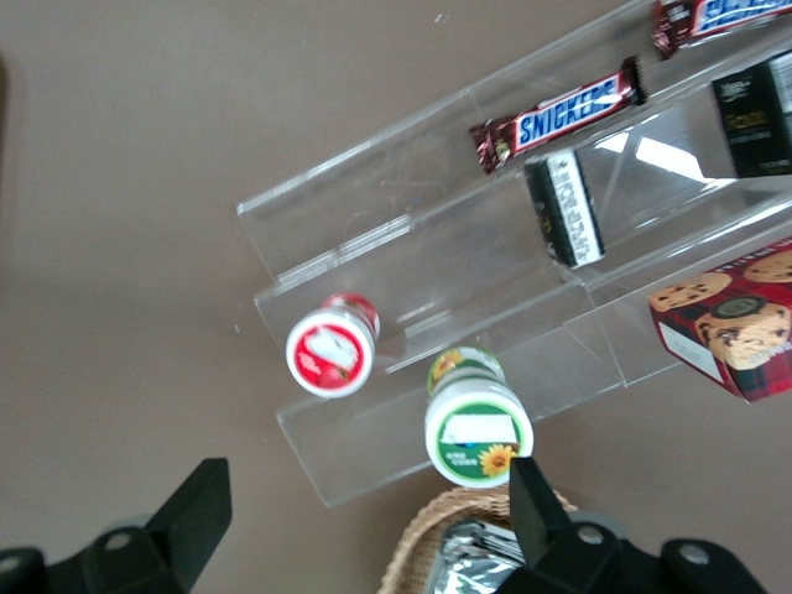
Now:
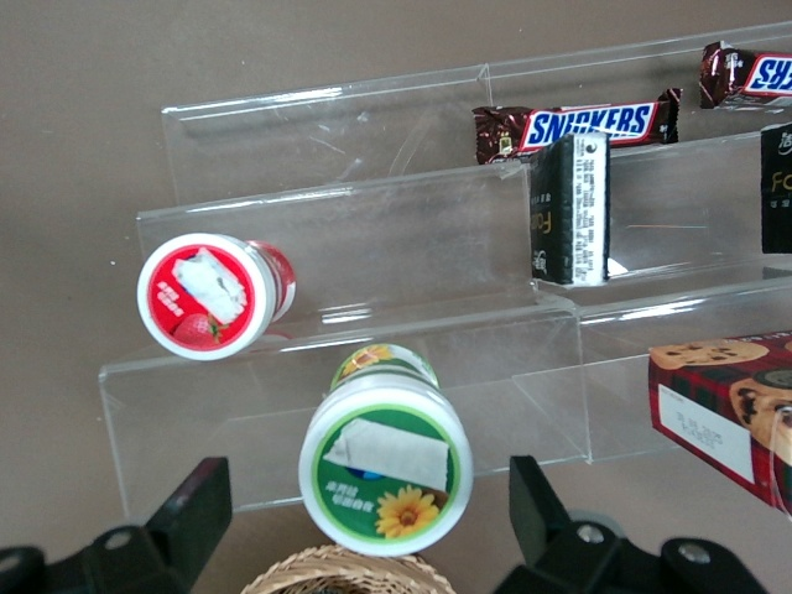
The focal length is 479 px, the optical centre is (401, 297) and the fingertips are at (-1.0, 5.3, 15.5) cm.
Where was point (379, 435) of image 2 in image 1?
[468, 421]
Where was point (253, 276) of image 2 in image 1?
[356, 334]
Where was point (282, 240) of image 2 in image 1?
[358, 285]
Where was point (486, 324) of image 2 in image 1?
[522, 313]
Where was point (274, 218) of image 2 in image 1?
[347, 273]
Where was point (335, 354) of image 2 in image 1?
[424, 364]
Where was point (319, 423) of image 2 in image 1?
[431, 422]
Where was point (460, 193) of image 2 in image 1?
[478, 211]
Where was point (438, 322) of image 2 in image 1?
[488, 320]
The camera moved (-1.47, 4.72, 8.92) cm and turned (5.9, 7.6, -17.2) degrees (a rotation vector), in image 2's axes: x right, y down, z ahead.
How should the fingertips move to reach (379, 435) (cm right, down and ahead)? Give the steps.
In image 1: (468, 421)
Lens distortion: small
Corrected for the turn = (468, 421) rotated by (-5.9, -7.6, 17.2) degrees = (358, 479)
Shift in y = 479 - 435 = 44 px
Pixels from centre = 479 - 297 = 182 px
Depth = (focal length * move down - pixels from centre * move ahead) / shift = (479 * 4.72 - 182 * 8.92) / 44 = (2260.88 - 1623.44) / 44 = 637.44 / 44 = 14.5 cm
Right of the camera = (x - centre x) * depth / focal length = (379 - 401) * 14.5 / 479 = -0.7 cm
Down from the camera = (y - centre y) * depth / focal length = (435 - 297) * 14.5 / 479 = 4.2 cm
Offset = (right, down, depth) - fingertips = (-0.7, 4.2, 14.5) - (-1.0, 5.3, 15.5) = (0.3, -1.1, -1.0) cm
Would closing now pinch that exact spot? maybe
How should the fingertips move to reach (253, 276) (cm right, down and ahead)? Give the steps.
In image 1: (356, 334)
Lens distortion: small
Corrected for the turn = (356, 334) rotated by (-5.9, -7.6, 17.2) degrees = (274, 360)
Shift in y = 360 - 276 = 84 px
Pixels from centre = 360 - 297 = 63 px
Depth = (focal length * move down - pixels from centre * move ahead) / shift = (479 * 4.72 - 63 * 8.92) / 84 = (2260.88 - 561.96) / 84 = 1698.92 / 84 = 20.2 cm
Right of the camera = (x - centre x) * depth / focal length = (253 - 401) * 20.2 / 479 = -6.2 cm
Down from the camera = (y - centre y) * depth / focal length = (276 - 297) * 20.2 / 479 = -0.9 cm
Offset = (right, down, depth) - fingertips = (-6.2, -0.9, 20.2) - (-1.0, 5.3, 15.5) = (-5.2, -6.2, 4.7) cm
Would closing now pinch that exact spot? no
